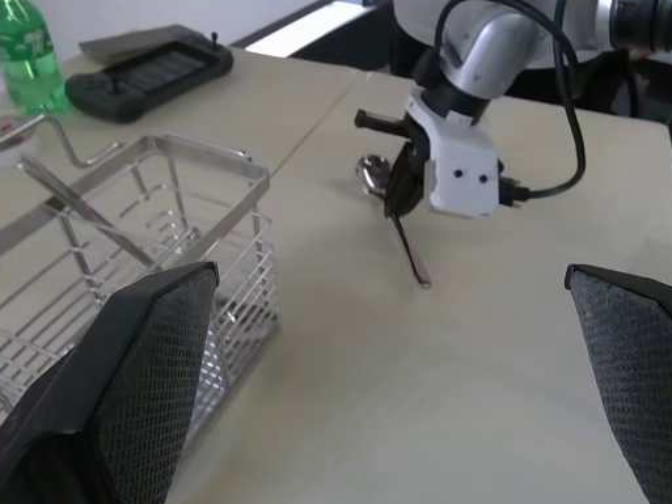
(1) How far does the small shiny metal spoon at (x=404, y=238) lie from the point of view of this shot in cm? Number only.
Solution: 42.3
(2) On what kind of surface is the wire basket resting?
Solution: A light-coloured tabletop
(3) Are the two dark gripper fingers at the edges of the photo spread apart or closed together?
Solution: The two gripper fingers are spread apart.
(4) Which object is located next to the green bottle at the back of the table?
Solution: A black handheld device resembling a game controller is next to the green bottle.
(5) By how much does the camera's distance to the spot at (x=174, y=84) exceed its distance to the spot at (x=316, y=354) in cm? Number only.
Solution: 29.0
(6) what's the real distance the small shiny metal spoon at (x=404, y=238) to the spot at (x=315, y=461)
(Unit: cm) Number only.
Solution: 19.4
